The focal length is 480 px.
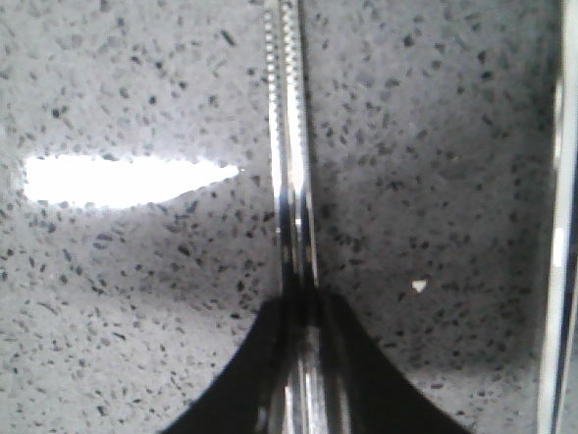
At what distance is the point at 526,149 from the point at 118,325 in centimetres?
10.7

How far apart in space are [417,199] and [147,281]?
0.226 ft

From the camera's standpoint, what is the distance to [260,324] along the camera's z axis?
10.0cm

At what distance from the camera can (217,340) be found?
5.00 inches

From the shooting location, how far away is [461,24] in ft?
0.324

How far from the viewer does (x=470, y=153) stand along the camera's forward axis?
10.8 cm

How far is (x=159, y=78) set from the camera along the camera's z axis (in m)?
0.105

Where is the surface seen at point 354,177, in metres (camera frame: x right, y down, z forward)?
(0.015, -0.009, 0.111)

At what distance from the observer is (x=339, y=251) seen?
0.117 metres

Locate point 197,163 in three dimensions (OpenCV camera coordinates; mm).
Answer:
(-21, -12, 111)

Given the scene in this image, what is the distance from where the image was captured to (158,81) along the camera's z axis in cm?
10.5

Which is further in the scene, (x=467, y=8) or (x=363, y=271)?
(x=363, y=271)

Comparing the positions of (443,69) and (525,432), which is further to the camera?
(525,432)

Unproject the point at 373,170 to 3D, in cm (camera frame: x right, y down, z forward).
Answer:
(1.9, -1.1, 11.0)

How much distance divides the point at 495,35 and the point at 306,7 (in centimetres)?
3.9

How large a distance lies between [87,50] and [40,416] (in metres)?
0.100

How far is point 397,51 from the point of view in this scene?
0.332 ft

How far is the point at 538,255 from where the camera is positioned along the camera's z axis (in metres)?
0.115

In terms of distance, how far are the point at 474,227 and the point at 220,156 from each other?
0.202 feet
